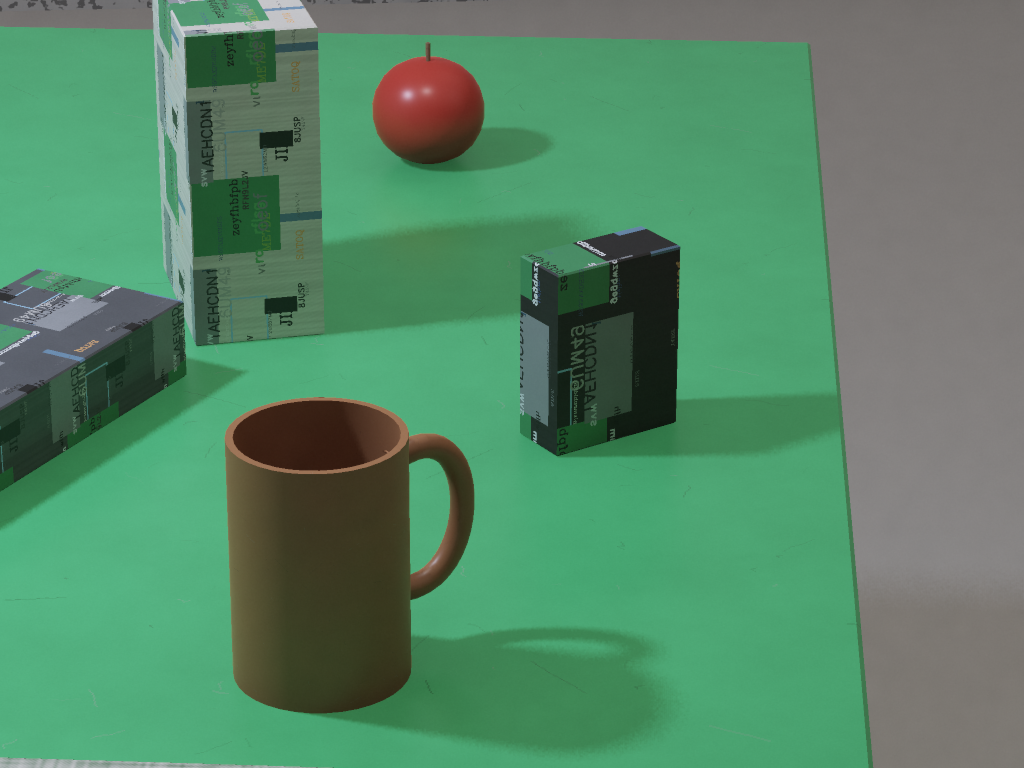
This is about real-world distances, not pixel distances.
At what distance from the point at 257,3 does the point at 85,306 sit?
167 mm

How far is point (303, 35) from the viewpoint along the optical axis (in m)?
1.531

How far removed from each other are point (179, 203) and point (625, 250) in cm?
24.8

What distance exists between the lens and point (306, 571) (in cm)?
123.3

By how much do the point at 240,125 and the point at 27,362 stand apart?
0.160m

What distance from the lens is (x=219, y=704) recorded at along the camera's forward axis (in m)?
1.264

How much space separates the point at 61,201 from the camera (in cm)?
175.9

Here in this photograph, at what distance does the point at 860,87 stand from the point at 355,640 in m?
2.807

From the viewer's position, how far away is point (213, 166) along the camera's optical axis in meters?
1.546

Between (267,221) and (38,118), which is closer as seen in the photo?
(267,221)

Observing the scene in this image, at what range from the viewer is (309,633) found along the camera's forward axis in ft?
4.082

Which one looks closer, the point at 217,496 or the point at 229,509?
the point at 229,509

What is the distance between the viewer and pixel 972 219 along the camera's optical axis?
3574 millimetres

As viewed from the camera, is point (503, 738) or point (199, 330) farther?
point (199, 330)

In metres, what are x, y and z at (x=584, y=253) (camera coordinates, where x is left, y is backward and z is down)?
(-0.032, -1.457, -0.058)

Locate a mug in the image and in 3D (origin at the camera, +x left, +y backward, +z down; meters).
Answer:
(330, 550), at (0.068, -1.231, 0.062)

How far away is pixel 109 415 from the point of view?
149.7cm

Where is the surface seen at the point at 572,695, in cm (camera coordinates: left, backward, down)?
(-2.3, -127.1, 12.0)
